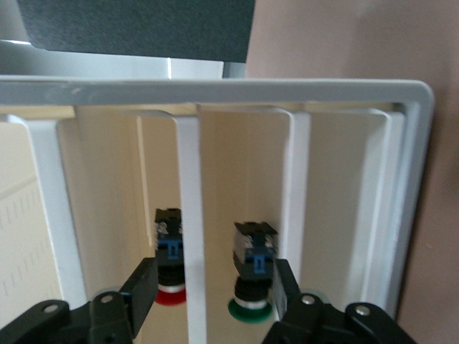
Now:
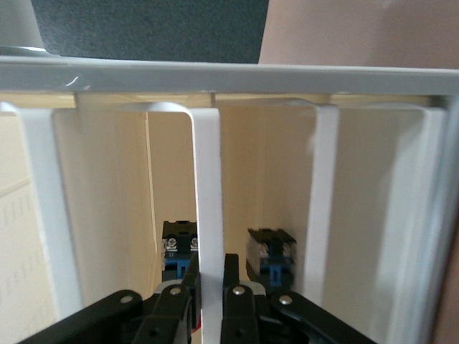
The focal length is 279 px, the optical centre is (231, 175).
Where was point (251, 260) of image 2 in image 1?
[237, 250]
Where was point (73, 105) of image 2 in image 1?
[73, 115]
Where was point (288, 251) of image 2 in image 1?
[271, 242]
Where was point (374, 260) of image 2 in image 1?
[348, 248]
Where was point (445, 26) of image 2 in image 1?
[406, 38]
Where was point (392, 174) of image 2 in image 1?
[362, 171]
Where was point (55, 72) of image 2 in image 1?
[59, 89]
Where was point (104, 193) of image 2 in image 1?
[101, 192]
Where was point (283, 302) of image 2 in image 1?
on the gripper
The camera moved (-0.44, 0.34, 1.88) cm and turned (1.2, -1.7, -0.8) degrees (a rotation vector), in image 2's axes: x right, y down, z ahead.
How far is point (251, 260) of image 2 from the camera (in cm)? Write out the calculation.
In image 1: (237, 250)
Lens distortion: small
Without the rotation = (237, 250) rotated by (-1.2, 1.7, 0.8) degrees = (244, 257)
Shift in x = 244 - 251 = -7 px, too small to triangulate
Depth ≈ 21.5 cm
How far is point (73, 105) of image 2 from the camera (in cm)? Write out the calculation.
In image 1: (73, 115)
Lens distortion: small
Without the rotation = (73, 115) rotated by (-1.2, 1.7, 0.8) degrees = (85, 120)
Shift in y = 120 - 105 = 15 px
Pixels from centre = 120 - 175 = -55 px
Depth = (focal length * move down - pixels from centre * move ahead) / shift = (279 * 0.34 - (-55) * 1.88) / 15 = (94.86 - (-103.4)) / 15 = 198.26 / 15 = 13.2 cm
